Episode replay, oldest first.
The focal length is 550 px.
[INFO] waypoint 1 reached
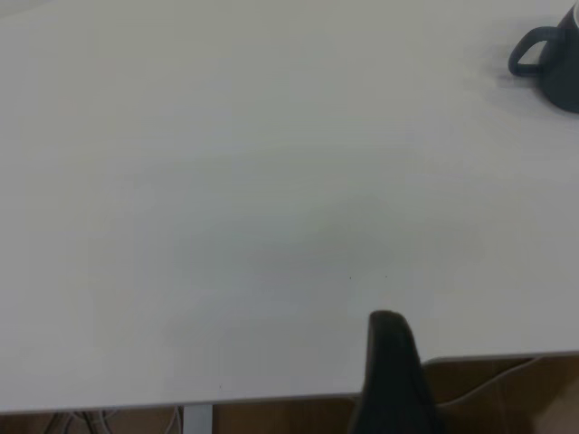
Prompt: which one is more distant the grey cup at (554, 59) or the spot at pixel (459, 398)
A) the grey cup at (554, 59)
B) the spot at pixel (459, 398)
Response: B) the spot at pixel (459, 398)

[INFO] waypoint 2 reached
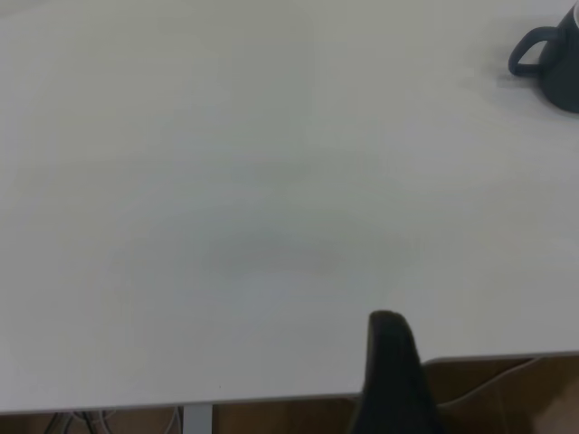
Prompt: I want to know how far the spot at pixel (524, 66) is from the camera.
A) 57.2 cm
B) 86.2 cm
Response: A) 57.2 cm

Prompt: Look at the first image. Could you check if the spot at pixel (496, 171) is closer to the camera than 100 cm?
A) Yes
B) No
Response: A) Yes

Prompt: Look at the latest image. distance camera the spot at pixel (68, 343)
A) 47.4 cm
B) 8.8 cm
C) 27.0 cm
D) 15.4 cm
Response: A) 47.4 cm

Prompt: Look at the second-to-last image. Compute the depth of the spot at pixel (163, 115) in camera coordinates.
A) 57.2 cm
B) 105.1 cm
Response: A) 57.2 cm

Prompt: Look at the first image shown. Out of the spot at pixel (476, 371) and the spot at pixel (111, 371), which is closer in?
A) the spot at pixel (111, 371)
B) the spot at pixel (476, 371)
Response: A) the spot at pixel (111, 371)

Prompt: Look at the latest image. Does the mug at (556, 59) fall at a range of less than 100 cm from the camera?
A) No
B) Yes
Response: B) Yes

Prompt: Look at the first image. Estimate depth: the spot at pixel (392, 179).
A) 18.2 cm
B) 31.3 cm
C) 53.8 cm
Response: C) 53.8 cm

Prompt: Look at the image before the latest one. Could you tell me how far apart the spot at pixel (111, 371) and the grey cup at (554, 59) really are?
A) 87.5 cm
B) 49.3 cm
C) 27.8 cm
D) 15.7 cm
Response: B) 49.3 cm

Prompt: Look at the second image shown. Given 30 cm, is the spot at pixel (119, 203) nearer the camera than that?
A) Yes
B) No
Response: B) No

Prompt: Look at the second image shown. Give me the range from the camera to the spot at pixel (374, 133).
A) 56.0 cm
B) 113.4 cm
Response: A) 56.0 cm

